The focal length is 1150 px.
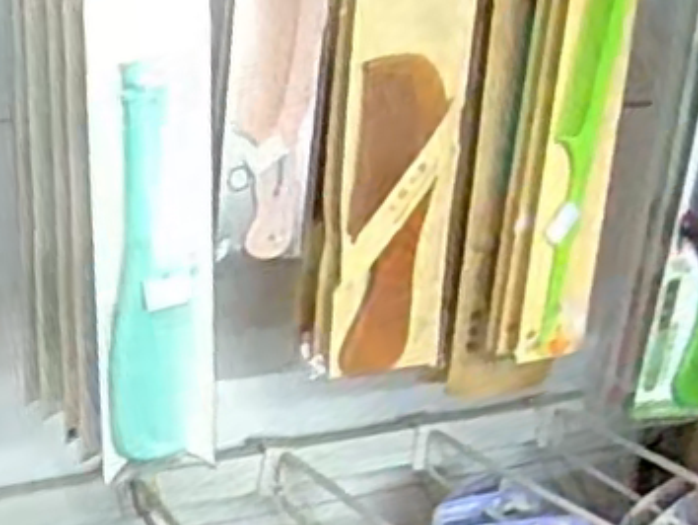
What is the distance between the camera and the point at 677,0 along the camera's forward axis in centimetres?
63.4

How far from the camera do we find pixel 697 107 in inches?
24.60

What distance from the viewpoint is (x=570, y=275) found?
0.655m

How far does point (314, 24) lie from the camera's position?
1.880ft

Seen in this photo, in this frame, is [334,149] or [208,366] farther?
[334,149]

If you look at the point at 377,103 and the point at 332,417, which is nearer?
the point at 377,103

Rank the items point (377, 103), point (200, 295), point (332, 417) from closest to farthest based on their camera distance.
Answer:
point (200, 295)
point (377, 103)
point (332, 417)

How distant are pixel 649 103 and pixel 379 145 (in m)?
0.149

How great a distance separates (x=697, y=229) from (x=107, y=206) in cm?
33.1

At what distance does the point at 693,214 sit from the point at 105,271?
0.326m

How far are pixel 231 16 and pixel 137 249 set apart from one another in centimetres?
13.5

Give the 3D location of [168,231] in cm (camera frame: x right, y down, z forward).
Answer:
(-7.5, -1.3, 47.7)

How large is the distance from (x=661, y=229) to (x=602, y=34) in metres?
0.110

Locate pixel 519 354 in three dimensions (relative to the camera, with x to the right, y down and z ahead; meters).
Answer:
(0.094, 0.051, 0.652)

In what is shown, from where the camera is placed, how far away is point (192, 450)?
0.507 meters

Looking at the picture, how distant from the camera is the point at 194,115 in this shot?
0.479 meters

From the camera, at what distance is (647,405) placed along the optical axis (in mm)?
662

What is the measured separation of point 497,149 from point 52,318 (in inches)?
10.43

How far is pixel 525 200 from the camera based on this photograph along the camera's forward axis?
640 mm

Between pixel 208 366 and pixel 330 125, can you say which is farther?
pixel 330 125

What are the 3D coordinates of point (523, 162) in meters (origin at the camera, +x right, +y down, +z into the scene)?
(0.092, -0.052, 0.637)

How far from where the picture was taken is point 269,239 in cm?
57.3

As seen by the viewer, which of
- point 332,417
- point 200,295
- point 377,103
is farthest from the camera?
point 332,417
